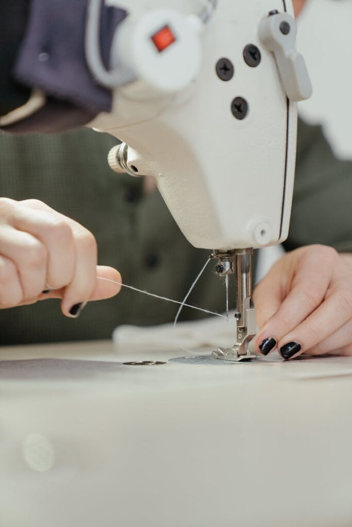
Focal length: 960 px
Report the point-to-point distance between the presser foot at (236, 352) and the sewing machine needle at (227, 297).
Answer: 30 mm.
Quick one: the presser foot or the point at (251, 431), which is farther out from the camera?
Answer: The presser foot.
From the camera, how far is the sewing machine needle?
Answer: 514 mm.
